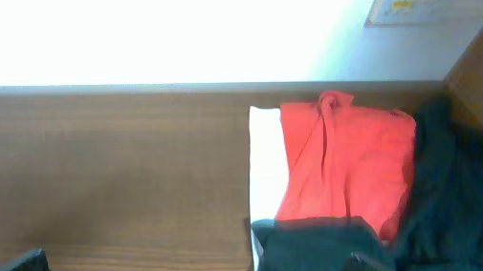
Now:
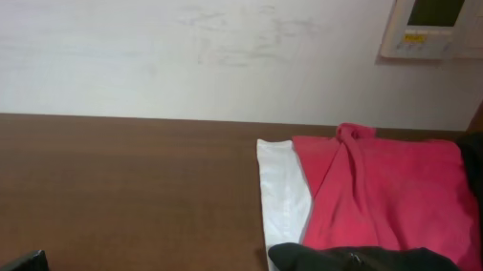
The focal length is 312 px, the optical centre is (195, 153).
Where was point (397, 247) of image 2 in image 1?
[344, 216]
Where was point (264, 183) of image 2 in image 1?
[253, 154]
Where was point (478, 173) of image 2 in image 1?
[422, 146]
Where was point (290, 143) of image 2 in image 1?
[278, 111]
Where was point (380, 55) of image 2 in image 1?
[369, 21]
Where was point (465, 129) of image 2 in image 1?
[442, 78]
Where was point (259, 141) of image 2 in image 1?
[252, 109]
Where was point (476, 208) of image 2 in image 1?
[412, 176]
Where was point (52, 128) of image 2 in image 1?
[70, 100]
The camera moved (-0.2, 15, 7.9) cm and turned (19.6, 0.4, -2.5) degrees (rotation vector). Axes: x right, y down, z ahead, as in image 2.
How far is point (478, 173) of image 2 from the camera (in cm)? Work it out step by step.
In image 1: (422, 146)
Lens distortion: small
Corrected for the turn = (422, 146) rotated by (-19.6, -0.4, 2.5) degrees = (430, 267)
Disparity in y = 267 - 173 = 94 px
Pixels from centre = 267 - 153 = 114 px
Depth = (focal length * move down - pixels from centre * move ahead) / disparity = (312 * 15 - 114 * 7.9) / 94 = (4680 - 900.6) / 94 = 3779.4 / 94 = 40.2 cm
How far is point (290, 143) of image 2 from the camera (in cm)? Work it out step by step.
In image 1: (278, 111)
Lens distortion: small
Corrected for the turn = (278, 111) rotated by (-19.6, -0.4, 2.5) degrees = (276, 223)
Disparity in y = 223 - 143 = 80 px
Pixels from centre = 223 - 153 = 70 px
Depth = (focal length * move down - pixels from centre * move ahead) / disparity = (312 * 15 - 70 * 7.9) / 80 = (4680 - 553) / 80 = 4127 / 80 = 51.6 cm
